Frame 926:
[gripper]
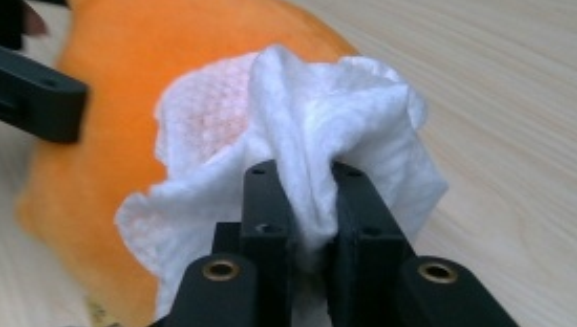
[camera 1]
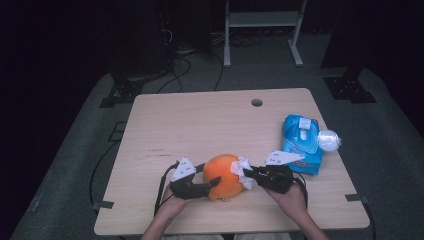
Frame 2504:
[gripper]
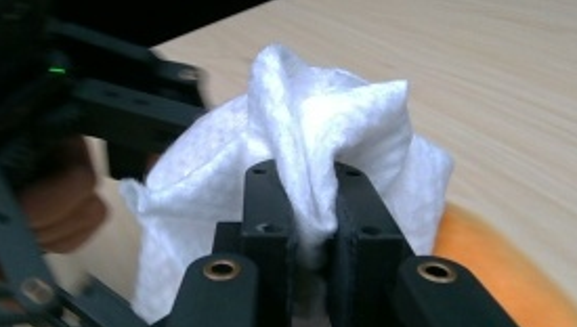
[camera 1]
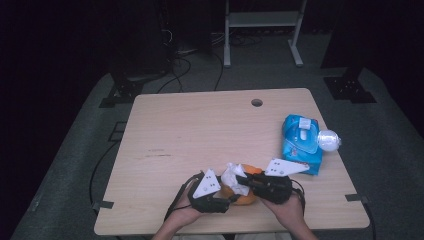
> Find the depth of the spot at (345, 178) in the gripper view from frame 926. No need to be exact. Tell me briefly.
Maybe 9 centimeters.
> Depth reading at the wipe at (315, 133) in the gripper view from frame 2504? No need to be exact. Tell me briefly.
10 centimeters from the camera.
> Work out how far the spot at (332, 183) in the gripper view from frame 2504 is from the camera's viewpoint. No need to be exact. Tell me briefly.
About 9 centimeters from the camera.
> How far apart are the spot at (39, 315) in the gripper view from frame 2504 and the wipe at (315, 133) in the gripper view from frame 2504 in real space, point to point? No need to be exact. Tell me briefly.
~8 centimeters
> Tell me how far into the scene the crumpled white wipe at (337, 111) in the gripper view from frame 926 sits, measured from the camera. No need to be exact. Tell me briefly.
Roughly 10 centimeters.
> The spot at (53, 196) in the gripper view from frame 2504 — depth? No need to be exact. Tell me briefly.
Depth: 16 centimeters.
